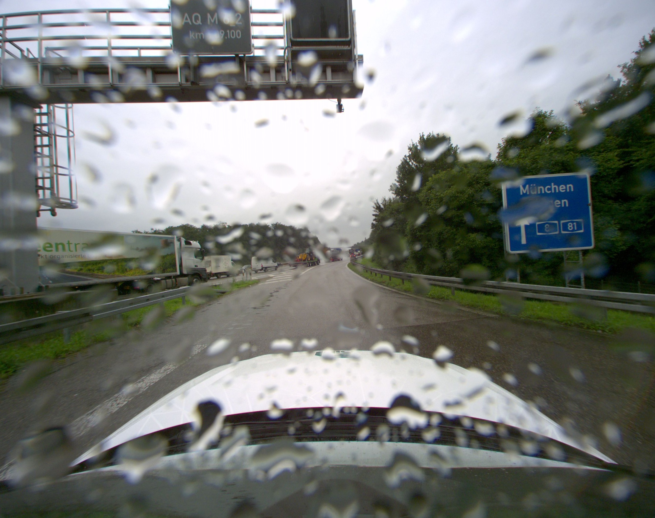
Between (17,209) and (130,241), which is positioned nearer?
(17,209)

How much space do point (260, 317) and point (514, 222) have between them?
312 inches

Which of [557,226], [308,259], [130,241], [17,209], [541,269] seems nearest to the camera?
[17,209]

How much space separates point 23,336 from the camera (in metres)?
3.98

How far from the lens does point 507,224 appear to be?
7.41 meters

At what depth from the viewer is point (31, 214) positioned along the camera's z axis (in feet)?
19.5

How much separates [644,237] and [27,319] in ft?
87.5

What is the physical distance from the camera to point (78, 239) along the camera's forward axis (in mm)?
12528

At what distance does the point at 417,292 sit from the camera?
9.83 meters

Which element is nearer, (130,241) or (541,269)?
(541,269)

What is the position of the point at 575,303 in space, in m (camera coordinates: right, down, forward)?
(4.77, 0.89, 4.80)

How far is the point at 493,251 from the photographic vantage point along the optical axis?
474 inches

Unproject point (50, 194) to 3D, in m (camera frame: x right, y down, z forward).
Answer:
(-7.25, -1.60, 6.30)

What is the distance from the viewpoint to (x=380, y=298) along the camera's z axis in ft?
29.4

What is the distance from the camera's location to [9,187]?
5.63 m

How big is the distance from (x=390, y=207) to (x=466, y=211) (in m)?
18.1

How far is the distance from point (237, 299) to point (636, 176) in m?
25.9

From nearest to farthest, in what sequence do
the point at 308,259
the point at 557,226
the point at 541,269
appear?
the point at 557,226 < the point at 541,269 < the point at 308,259

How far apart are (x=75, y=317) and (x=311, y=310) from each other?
5.19 meters

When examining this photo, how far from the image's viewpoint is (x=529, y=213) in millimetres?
7337

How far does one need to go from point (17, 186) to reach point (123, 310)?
12.1ft

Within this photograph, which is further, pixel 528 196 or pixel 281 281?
pixel 281 281

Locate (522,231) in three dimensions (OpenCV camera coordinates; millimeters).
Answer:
(5691, -768, 7341)
